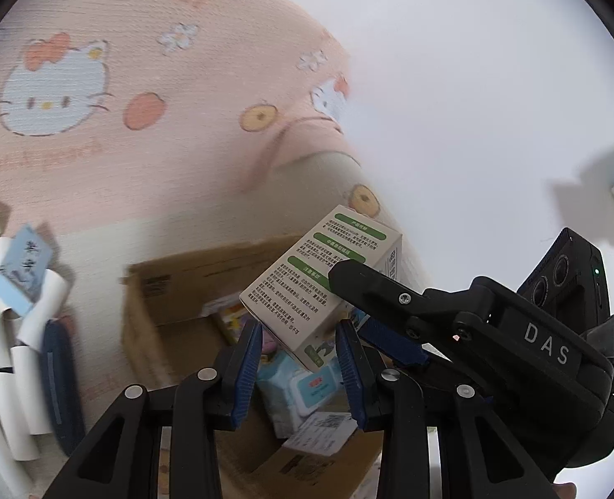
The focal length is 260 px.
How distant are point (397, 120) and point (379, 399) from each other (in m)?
0.50

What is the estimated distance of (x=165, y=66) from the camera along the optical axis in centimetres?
25.4

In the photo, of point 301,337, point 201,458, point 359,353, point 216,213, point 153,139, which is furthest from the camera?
point 216,213

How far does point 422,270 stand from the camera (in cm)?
37.5

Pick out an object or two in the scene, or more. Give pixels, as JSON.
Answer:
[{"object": "dark blue case", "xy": [59, 379]}, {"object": "open cardboard box", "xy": [175, 272]}, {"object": "small light-blue box", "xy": [22, 272]}]

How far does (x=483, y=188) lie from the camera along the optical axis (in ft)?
1.22

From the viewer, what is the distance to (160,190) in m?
0.39

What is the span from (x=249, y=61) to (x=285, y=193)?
24.9cm

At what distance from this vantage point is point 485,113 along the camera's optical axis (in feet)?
1.10

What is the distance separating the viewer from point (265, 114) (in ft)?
1.42

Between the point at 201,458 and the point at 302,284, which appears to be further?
the point at 302,284

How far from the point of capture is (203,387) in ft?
0.23

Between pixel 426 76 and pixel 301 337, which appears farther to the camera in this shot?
pixel 426 76

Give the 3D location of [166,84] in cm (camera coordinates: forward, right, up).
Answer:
(28.0, -20.8, 25.1)

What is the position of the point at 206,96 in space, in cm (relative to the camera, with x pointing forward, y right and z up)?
(34.1, -16.3, 25.3)

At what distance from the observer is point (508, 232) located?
0.35 metres

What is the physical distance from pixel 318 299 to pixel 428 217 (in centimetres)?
38.7

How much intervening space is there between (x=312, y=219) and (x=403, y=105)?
0.31m
